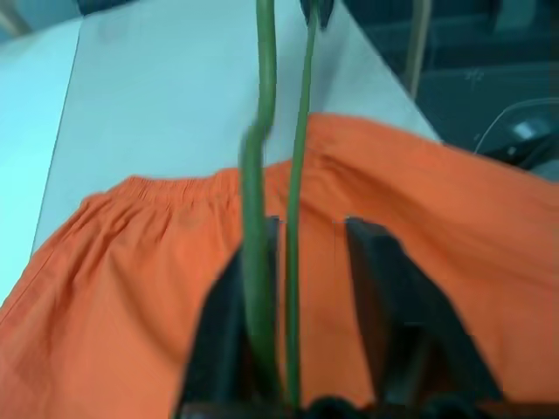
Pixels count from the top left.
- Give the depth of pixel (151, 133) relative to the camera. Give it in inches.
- 15.2 in
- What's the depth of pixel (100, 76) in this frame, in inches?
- 18.9 in
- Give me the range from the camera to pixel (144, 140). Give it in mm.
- 381 mm
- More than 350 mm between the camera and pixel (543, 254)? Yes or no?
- no
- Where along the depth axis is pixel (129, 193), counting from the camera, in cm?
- 31.1 cm
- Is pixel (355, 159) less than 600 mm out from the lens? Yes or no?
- yes
